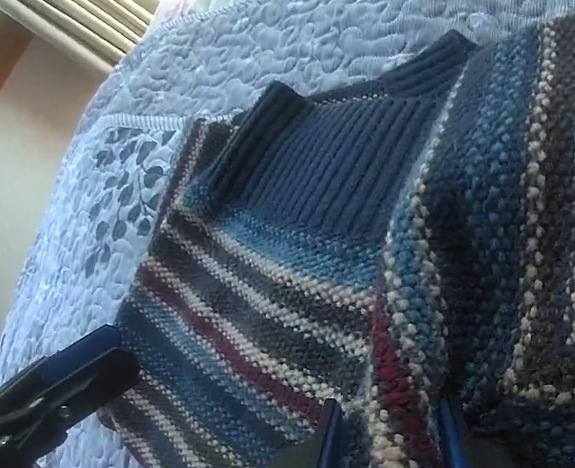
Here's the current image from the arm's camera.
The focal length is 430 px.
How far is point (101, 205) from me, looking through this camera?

16.9 inches

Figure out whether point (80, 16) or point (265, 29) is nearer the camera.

point (265, 29)

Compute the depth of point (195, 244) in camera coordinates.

11.4 inches

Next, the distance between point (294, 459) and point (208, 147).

10.5 inches

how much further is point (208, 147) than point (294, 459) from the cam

9.1 inches

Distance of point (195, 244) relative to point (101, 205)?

7.9 inches

